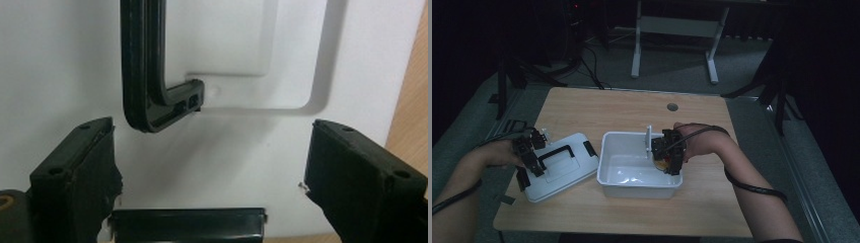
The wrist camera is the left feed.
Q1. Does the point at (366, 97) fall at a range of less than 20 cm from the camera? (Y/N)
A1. Y

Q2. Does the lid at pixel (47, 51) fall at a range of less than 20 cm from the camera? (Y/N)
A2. Y

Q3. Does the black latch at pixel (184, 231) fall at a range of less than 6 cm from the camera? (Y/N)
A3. N

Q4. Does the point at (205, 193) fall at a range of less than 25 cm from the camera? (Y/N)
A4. Y

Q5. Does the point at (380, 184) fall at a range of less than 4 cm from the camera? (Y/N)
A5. N

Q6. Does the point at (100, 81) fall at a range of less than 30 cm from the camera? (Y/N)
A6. Y

